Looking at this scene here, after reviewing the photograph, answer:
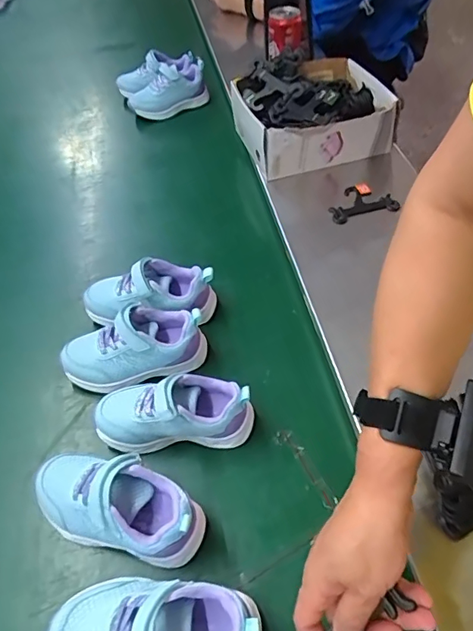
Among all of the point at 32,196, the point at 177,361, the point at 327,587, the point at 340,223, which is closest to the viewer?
the point at 327,587

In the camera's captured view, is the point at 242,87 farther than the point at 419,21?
No

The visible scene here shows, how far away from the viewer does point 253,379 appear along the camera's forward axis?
53.5 centimetres

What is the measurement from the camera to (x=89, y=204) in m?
0.768

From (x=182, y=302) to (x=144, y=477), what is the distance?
8.55 inches

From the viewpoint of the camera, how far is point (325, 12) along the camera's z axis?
1032 mm

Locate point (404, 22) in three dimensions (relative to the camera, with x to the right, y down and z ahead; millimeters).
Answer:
(416, -726, 1150)

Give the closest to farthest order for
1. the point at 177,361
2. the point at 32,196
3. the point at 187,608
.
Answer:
the point at 187,608, the point at 177,361, the point at 32,196

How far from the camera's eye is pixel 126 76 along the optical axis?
99.5cm

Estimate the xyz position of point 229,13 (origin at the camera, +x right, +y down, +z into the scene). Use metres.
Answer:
(-0.017, -0.823, 1.282)

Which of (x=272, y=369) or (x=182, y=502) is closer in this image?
(x=182, y=502)

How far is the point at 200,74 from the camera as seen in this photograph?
0.952 m

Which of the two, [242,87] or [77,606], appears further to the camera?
[242,87]

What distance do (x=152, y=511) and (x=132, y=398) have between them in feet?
0.368

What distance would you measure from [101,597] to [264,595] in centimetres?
13.4

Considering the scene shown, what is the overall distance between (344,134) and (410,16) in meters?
0.693

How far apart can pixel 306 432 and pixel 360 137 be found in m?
0.477

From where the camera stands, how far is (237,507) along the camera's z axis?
45.2cm

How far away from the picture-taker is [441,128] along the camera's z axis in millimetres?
2175

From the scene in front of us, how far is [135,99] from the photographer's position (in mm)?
961

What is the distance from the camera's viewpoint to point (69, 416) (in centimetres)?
52.0

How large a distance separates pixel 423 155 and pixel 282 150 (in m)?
1.680

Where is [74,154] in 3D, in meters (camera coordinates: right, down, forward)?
(-0.306, -0.304, 0.893)
